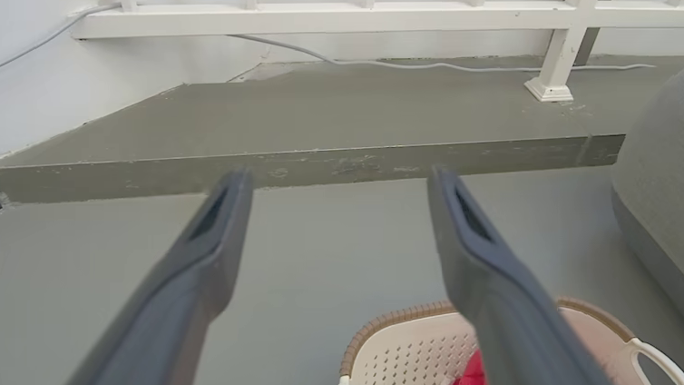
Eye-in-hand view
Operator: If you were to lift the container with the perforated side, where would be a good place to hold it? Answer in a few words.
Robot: By its handle or rim
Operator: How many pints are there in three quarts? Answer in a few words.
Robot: Six pints
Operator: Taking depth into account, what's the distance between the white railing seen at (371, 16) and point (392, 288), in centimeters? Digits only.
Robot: 42.8
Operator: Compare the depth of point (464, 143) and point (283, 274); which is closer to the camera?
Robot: point (283, 274)
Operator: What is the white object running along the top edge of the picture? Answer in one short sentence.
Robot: It is a white railing.
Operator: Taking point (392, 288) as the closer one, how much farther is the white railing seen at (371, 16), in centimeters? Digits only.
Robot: 9.2
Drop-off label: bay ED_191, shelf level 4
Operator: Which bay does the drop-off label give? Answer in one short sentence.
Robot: The label gives bay ED_191.
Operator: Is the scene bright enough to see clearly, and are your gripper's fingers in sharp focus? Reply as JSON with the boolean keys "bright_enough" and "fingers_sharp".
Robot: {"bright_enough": true, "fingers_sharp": false}
